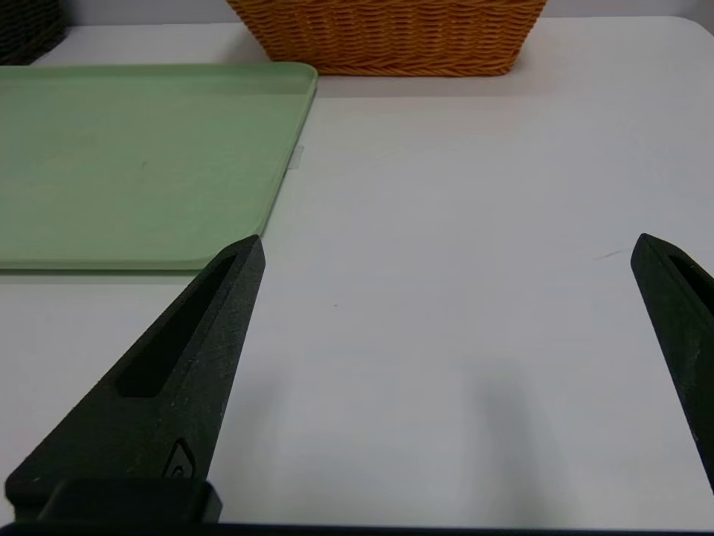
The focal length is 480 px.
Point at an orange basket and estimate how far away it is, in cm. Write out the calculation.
Pixel: (369, 38)
Opposite edges: (256, 38), (525, 38)
Size in the image = 525 - 256 = 269 px
True size ≈ 23.3 cm
Depth = focal length * true size / size in the image = 480 * 23.3 / 269 = 41.6 cm
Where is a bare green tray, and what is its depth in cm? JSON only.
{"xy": [105, 168], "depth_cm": 33.3}
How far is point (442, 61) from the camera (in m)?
0.426
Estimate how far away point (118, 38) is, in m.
0.525
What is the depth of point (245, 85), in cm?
42.3
